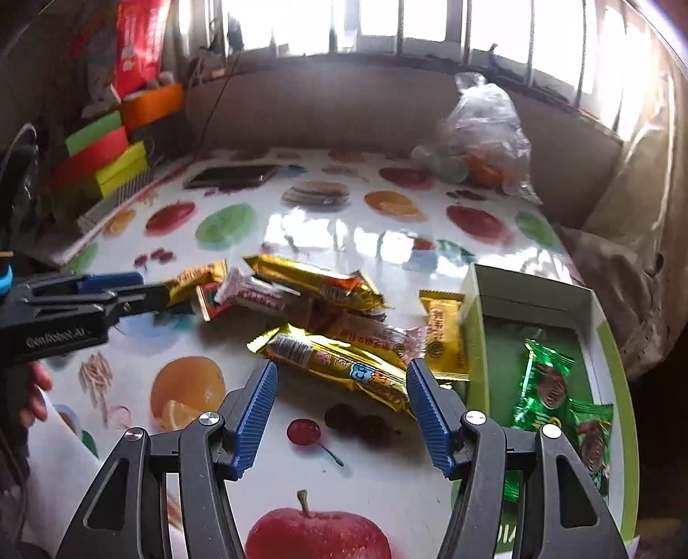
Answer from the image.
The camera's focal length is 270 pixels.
Say the depth of the surface at (129, 194).
That's 428mm.
Pick the farther one: the surface at (321, 421) or the surface at (566, 279).
The surface at (566, 279), by depth.
Figure out whether the surface at (413, 362) or the surface at (248, 208) is nearer the camera.
The surface at (413, 362) is closest.
